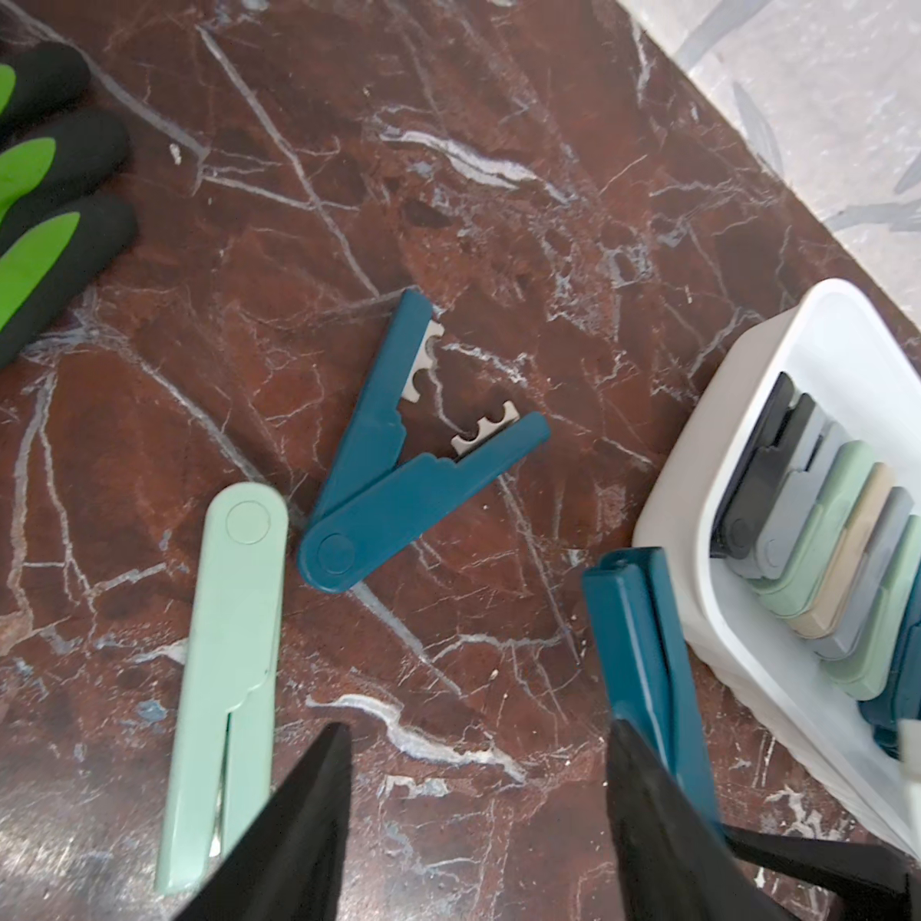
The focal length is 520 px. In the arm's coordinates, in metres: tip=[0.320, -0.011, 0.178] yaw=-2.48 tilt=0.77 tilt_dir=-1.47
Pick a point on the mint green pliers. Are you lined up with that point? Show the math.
Mint green pliers: pixel (229, 637)
Where the gripper would land if lowered vertically: (315, 628)
Gap right in the picture ~ -0.037 m
Gap up in the picture ~ 0.002 m
Picture right, in the arm's axes = (cos(yaw), sin(yaw)) = (cos(-2.48), sin(-2.48)) = (-0.789, -0.614)
Picture up, in the arm's axes = (-sin(yaw), cos(yaw)) = (0.614, -0.789)
Move = gap right * picture right + gap up * picture up = -0.037 * (-0.789, -0.614) + 0.002 * (0.614, -0.789) = (0.030, 0.021) m
New position = tip + move = (0.320, -0.011) + (0.030, 0.021) = (0.350, 0.010) m
Distance to move = sqrt(0.030**2 + 0.021**2) = 0.037 m
Lined up (within 0.02 m)? 0.037 >= 0.02, so no
